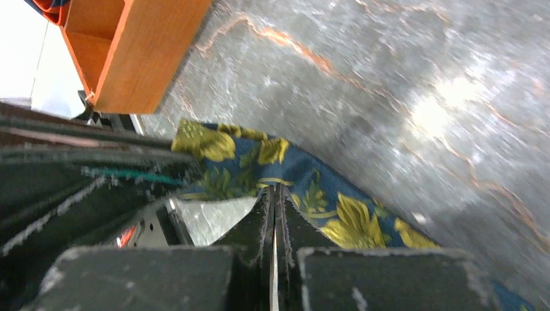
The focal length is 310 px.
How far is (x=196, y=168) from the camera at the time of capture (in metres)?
0.127

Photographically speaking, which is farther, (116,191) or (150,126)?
(150,126)

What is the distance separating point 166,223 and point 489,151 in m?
0.228

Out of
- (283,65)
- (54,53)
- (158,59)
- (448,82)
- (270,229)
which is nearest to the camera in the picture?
(270,229)

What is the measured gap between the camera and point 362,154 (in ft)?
0.470

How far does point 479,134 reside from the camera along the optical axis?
11.3cm

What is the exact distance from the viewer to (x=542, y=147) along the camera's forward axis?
0.101m

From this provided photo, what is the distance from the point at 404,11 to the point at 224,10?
0.118 meters

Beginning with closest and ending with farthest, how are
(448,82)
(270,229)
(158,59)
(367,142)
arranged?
(270,229) → (448,82) → (367,142) → (158,59)

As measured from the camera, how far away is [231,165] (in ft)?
0.448

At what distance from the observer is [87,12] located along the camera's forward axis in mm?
252

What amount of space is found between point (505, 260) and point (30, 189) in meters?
0.163

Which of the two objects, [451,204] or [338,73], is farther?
[338,73]

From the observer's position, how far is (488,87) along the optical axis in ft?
0.360

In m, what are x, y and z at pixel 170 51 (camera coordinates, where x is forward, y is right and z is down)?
(0.221, -0.075, -0.075)

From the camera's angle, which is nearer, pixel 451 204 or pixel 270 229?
pixel 270 229

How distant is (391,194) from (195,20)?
0.562 feet

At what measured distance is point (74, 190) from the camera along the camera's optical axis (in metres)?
0.102

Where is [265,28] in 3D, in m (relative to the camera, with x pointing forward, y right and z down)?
(0.178, -0.006, -0.074)

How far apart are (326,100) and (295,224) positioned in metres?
0.079

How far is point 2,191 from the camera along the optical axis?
90 millimetres

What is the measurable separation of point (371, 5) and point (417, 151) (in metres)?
0.069

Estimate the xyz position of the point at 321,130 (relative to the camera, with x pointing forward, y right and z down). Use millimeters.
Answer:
(157, 24, -13)
